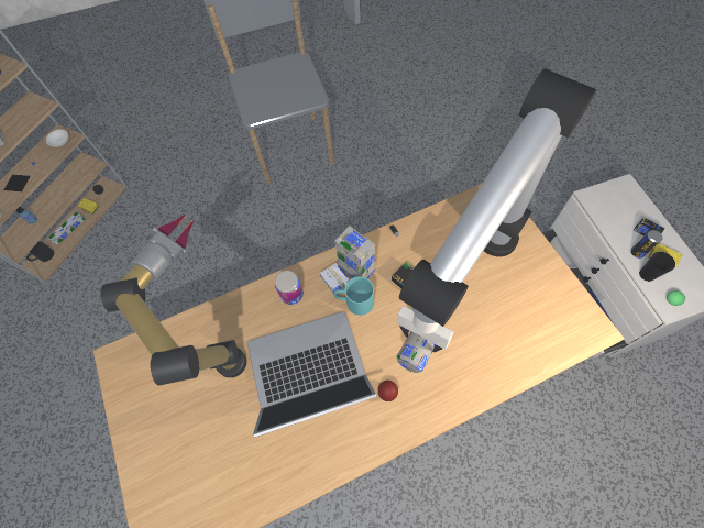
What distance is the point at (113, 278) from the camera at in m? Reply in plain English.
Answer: From the viewpoint of this photo, the point at (113, 278) is 2.36m away.
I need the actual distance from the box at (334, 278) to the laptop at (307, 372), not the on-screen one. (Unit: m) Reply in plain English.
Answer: The estimated distance from the laptop at (307, 372) to the box at (334, 278) is 0.29m.
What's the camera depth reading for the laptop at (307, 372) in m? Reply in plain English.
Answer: The laptop at (307, 372) sits 1.29m from the camera.
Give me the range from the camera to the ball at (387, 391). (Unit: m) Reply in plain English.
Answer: The camera is separated from the ball at (387, 391) by 1.21m.
